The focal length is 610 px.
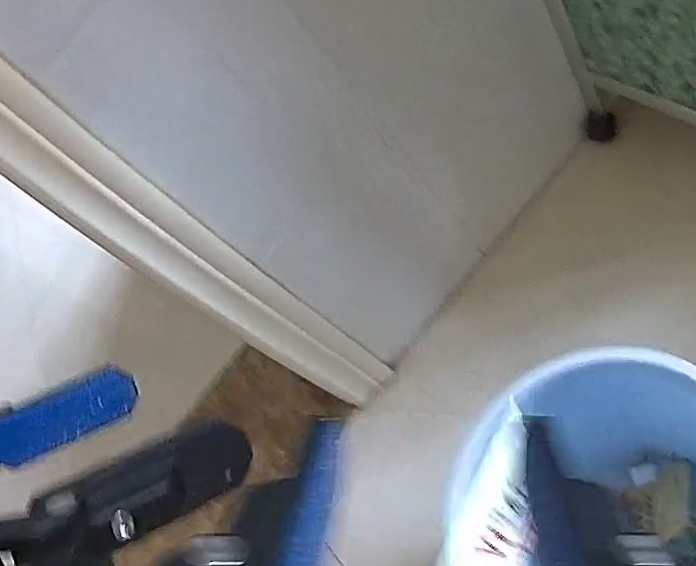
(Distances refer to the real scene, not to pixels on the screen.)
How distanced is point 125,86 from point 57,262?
3.851ft

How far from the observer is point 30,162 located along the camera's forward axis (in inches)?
17.38

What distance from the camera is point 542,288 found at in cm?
80.2

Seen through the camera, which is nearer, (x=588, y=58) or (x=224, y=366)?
(x=588, y=58)

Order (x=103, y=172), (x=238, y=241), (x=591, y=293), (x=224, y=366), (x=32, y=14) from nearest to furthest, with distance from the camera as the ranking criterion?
(x=32, y=14)
(x=103, y=172)
(x=238, y=241)
(x=591, y=293)
(x=224, y=366)

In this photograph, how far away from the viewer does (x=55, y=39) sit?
1.347 ft

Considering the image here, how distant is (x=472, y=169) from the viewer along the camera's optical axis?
761 mm

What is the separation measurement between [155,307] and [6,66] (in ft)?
2.725

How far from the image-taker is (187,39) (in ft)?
1.564

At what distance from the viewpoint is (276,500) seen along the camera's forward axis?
0.101 meters

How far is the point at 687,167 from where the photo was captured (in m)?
0.748

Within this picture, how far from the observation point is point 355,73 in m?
0.590

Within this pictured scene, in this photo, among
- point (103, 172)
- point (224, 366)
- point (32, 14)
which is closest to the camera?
point (32, 14)

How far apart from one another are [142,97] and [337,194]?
25.1 cm

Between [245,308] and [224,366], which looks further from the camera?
[224,366]

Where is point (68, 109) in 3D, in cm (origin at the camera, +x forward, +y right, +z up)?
(44.9, -23.1, 13.8)

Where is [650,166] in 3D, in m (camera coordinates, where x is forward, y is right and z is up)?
(0.781, 0.425, 0.167)

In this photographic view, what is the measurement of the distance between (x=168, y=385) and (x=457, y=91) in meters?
0.737

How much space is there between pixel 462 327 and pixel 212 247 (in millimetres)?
397

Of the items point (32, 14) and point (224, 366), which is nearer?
point (32, 14)

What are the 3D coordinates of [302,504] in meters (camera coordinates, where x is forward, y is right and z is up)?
(0.099, -0.008, -0.037)

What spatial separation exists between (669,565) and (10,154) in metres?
0.497

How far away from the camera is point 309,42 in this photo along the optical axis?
544 mm
